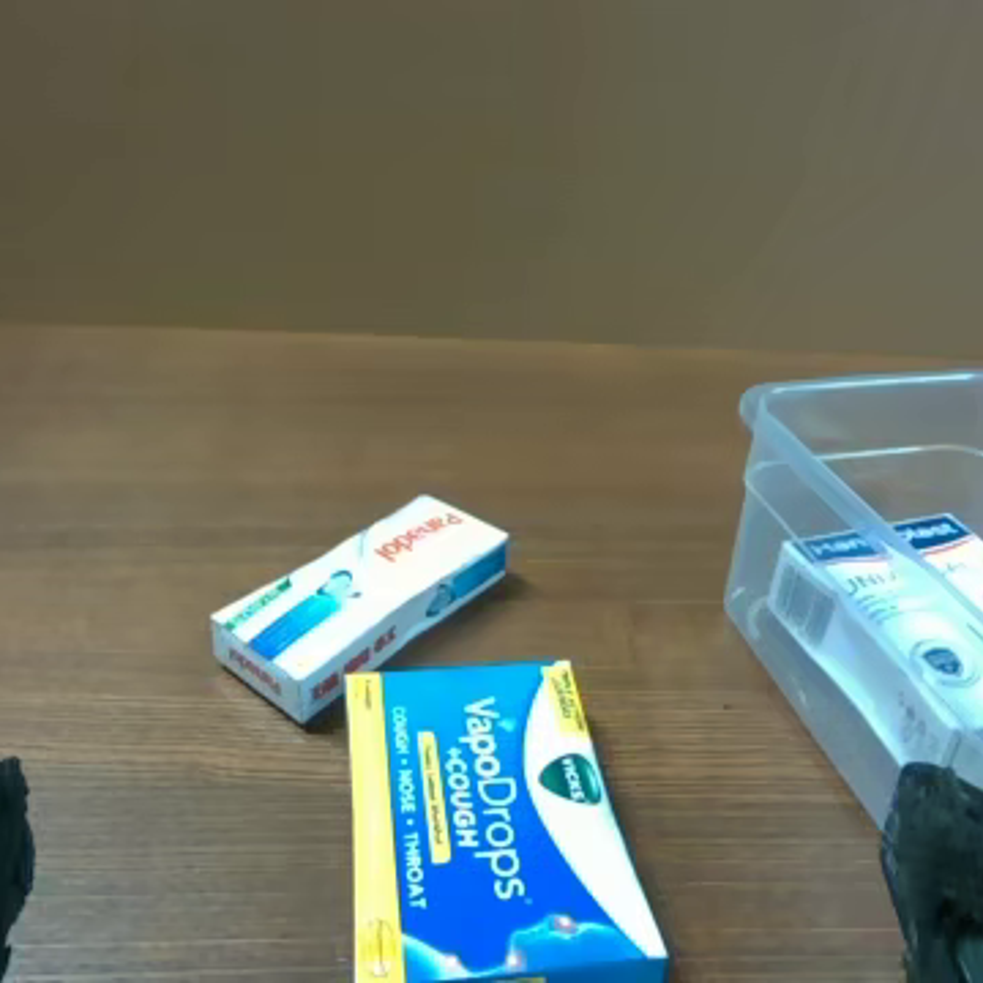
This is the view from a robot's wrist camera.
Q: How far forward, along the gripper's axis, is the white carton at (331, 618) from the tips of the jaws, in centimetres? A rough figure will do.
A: About 20 centimetres, forward only.
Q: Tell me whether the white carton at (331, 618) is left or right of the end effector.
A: From what I can see, left.
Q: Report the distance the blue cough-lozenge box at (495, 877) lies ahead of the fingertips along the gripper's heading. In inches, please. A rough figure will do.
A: The blue cough-lozenge box at (495, 877) is 4 inches ahead.
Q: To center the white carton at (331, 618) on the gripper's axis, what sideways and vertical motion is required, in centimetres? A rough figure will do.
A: The in-plane displacement from the gripper axis to the white carton at (331, 618) amounts to 5 centimetres to the left and 11 centimetres down.
